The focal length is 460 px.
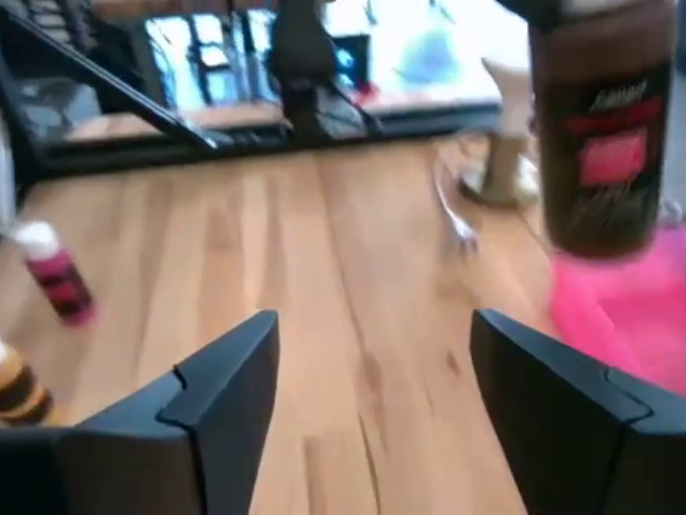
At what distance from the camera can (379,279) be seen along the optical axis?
1.498ft

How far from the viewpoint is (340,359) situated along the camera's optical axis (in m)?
0.389

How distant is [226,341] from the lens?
0.087 meters

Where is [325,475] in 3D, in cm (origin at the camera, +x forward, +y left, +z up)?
(31.8, 1.2, -14.9)

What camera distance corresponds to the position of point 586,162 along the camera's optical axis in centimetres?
13.0

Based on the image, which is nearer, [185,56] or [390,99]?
[390,99]

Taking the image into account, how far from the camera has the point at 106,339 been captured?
1.351ft

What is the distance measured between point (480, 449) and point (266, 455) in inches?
5.96

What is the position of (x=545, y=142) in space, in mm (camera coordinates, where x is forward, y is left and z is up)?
(138, -60, 34)

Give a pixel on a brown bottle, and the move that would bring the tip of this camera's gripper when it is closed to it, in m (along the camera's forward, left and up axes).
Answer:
(602,130), offset (0.016, -0.060, 0.052)

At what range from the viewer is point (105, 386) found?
0.375 m

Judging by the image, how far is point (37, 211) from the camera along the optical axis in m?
0.563

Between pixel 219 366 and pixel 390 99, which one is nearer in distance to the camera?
pixel 219 366

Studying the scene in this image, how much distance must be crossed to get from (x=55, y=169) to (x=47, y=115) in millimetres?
1701

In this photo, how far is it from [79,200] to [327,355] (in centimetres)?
39.6

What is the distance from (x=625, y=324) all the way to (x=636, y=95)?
0.347 meters

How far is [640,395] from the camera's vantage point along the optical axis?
67 mm

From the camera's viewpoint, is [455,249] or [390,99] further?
[390,99]
